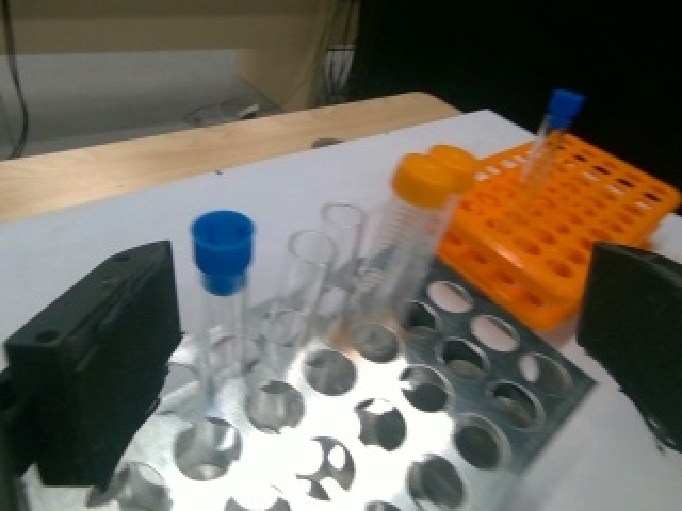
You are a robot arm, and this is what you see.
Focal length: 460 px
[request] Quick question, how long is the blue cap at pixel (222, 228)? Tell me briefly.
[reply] Measured end to end, the blue cap at pixel (222, 228) is approximately 2.2 cm.
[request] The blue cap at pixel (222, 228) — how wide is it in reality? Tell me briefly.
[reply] The blue cap at pixel (222, 228) measures 1.3 cm across.
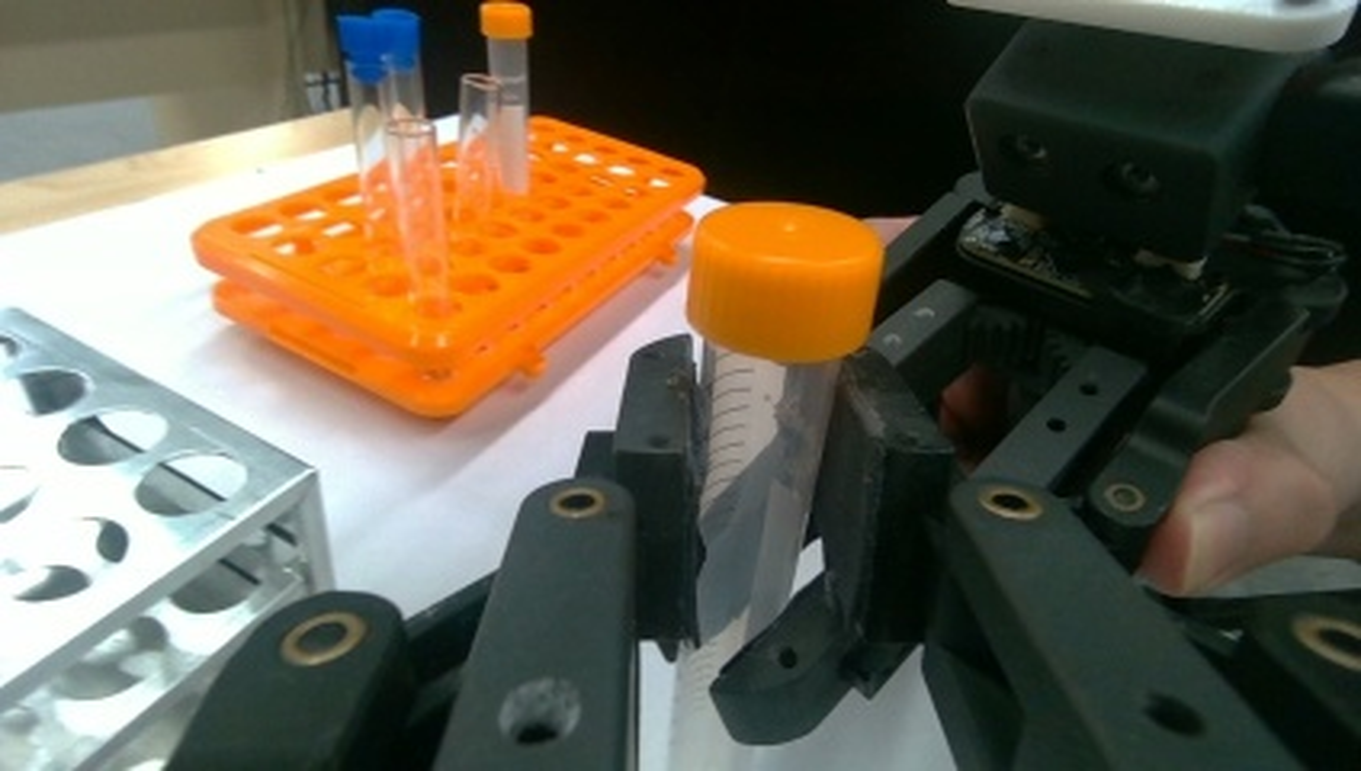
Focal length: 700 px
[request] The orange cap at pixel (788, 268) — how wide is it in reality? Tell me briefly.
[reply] The orange cap at pixel (788, 268) measures 2.1 cm across.
